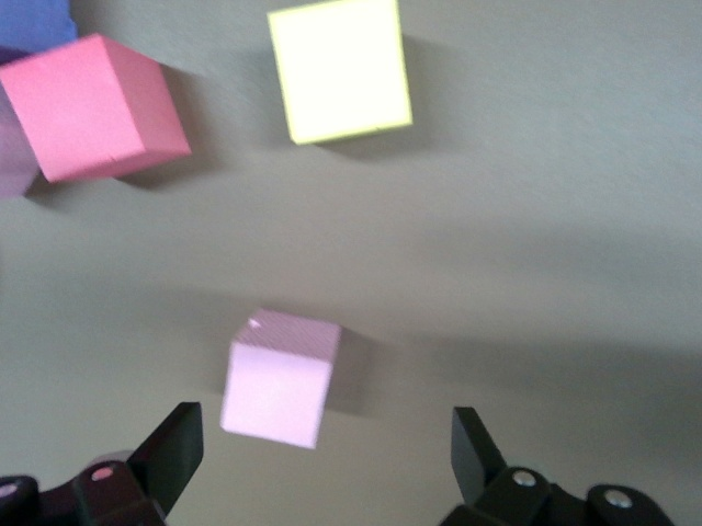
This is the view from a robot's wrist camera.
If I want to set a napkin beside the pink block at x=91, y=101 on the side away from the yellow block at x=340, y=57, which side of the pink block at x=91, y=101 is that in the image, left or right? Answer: left
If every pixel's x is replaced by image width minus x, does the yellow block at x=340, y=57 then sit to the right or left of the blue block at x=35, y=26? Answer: left
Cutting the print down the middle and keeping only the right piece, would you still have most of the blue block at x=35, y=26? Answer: no
